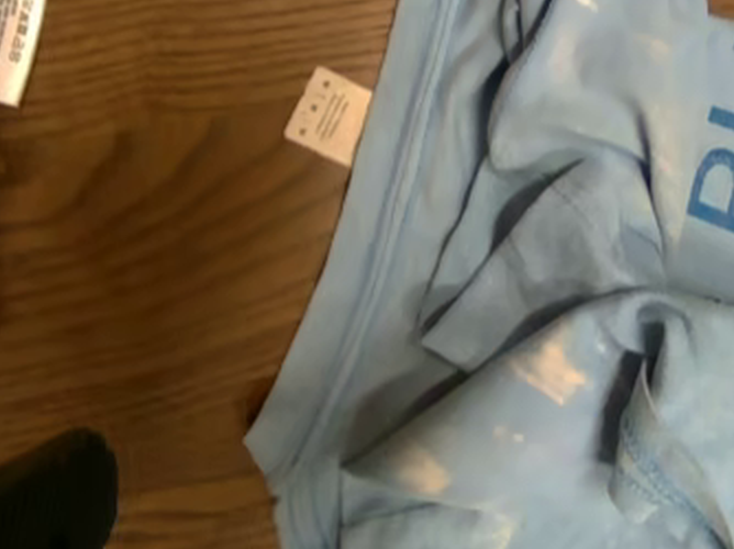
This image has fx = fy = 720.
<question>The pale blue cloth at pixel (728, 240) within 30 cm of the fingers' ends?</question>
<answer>Yes.</answer>
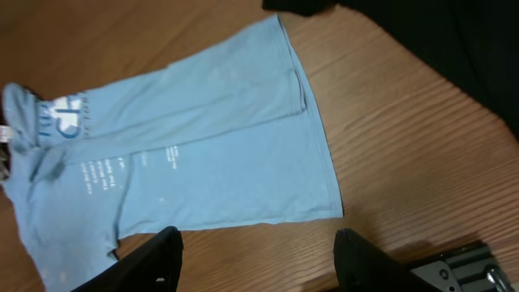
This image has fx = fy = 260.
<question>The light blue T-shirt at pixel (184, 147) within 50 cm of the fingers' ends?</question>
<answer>Yes.</answer>
